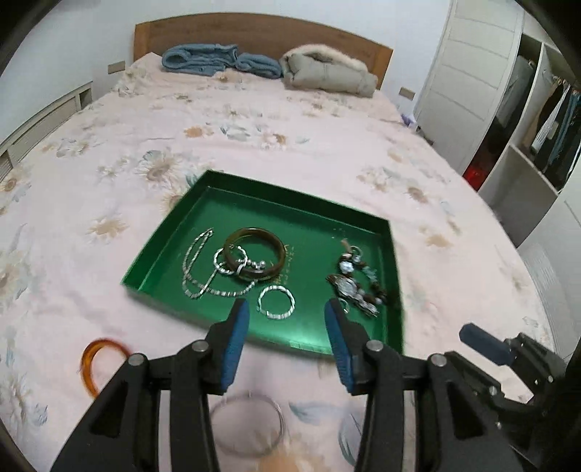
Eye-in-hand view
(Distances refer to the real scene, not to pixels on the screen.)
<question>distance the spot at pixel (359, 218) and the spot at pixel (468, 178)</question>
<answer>155 centimeters</answer>
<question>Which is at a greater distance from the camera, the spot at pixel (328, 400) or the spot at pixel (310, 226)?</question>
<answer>the spot at pixel (310, 226)</answer>
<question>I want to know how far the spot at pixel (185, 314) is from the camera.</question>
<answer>18 centimeters</answer>
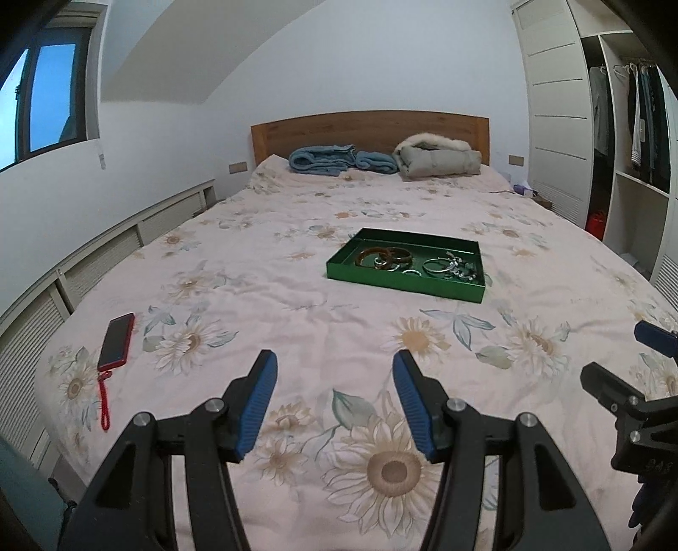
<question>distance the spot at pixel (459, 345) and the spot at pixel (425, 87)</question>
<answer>201 centimeters</answer>
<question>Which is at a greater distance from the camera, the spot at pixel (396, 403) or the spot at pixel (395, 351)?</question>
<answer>the spot at pixel (395, 351)</answer>
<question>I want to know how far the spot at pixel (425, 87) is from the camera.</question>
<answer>147 centimeters</answer>
